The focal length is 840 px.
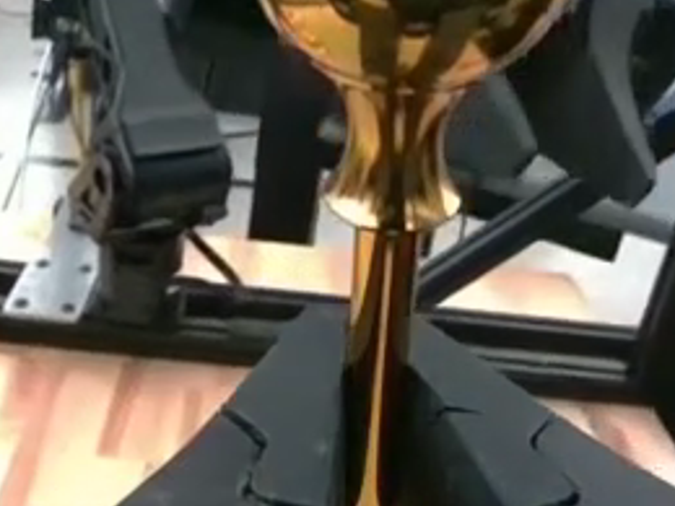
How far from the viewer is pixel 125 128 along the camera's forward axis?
1.531ft

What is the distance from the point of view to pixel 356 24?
0.078 meters

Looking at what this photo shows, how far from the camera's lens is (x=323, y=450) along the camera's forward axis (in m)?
0.069

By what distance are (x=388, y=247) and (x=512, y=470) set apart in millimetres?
30

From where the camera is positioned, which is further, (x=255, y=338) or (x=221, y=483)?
(x=255, y=338)

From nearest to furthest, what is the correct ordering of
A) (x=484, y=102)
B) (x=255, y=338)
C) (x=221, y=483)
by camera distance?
(x=221, y=483) → (x=484, y=102) → (x=255, y=338)

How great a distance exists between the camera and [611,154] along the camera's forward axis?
0.807 ft

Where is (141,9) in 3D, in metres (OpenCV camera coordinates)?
(-0.115, -0.143, 0.477)

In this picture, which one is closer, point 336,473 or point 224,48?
point 336,473

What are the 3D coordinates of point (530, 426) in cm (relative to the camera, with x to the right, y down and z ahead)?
(1.6, 1.5, 7.4)

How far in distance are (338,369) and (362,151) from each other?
2.2 cm

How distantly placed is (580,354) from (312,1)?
0.581 metres

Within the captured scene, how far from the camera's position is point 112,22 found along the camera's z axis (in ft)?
1.538

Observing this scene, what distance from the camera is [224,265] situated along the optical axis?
0.622 m

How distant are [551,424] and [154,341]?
1.633 feet

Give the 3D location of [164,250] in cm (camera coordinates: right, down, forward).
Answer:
(-11.2, -0.2, 53.6)

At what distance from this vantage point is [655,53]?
316 mm

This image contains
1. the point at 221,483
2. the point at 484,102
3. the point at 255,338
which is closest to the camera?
the point at 221,483

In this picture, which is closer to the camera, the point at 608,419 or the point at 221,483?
the point at 221,483

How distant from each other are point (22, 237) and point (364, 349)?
0.608 m

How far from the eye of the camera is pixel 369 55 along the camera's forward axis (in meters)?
0.079

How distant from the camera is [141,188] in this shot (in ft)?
1.558

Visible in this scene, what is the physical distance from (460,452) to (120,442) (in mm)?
441
